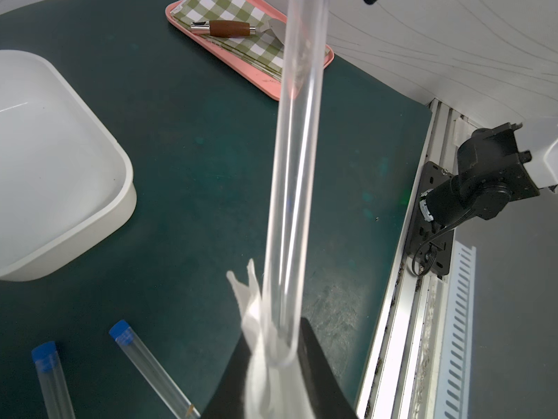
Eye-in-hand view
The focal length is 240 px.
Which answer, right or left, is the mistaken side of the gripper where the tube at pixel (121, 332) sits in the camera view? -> right
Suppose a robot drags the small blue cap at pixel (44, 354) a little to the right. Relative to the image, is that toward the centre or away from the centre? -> toward the centre
